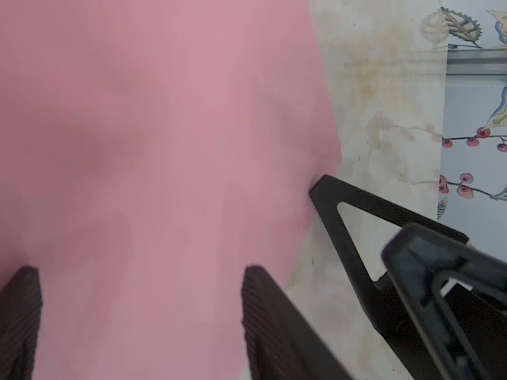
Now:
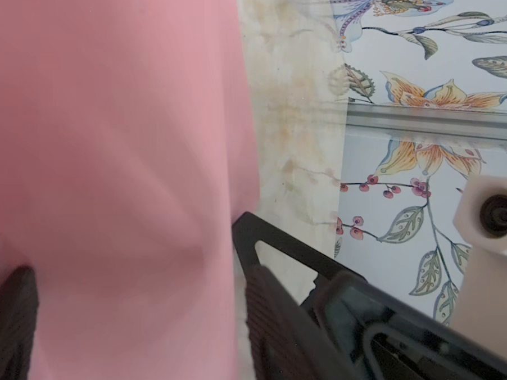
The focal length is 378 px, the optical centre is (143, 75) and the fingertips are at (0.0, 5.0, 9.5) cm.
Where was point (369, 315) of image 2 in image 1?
[439, 264]
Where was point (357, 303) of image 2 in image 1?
[425, 253]
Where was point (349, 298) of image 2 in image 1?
[416, 248]
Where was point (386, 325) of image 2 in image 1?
[459, 273]
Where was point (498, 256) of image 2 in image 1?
out of view
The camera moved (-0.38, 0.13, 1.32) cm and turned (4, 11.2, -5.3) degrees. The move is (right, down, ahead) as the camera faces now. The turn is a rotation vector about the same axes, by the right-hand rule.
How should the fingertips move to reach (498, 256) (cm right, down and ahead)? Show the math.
Same point in image 1: out of view, so can't triangulate
Depth by eye ≈ 16.4 cm
Right of the camera ≈ 15.5 cm
Down from the camera ≈ 7.4 cm
From the fingertips = (right, down, depth) − fingertips = (15.5, 7.4, 16.4) − (0.0, 5.0, 9.5) = (15.5, 2.4, 6.9) cm
Would the fingertips close on that exact spot? no
